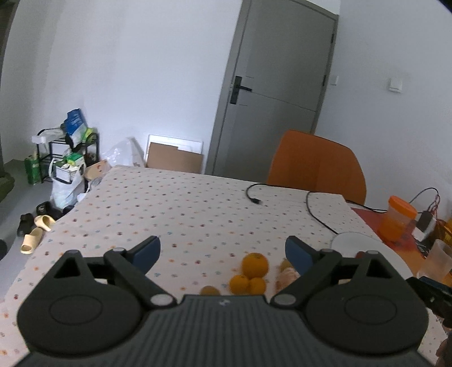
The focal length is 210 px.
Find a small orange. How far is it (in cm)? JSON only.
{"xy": [254, 264], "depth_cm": 26.9}
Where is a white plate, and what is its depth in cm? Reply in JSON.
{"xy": [349, 244], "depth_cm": 35.5}
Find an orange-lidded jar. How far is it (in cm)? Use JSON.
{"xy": [401, 213], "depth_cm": 41.8}
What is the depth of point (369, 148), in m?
1.081
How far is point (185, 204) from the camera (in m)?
0.420
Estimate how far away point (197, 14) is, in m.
1.238
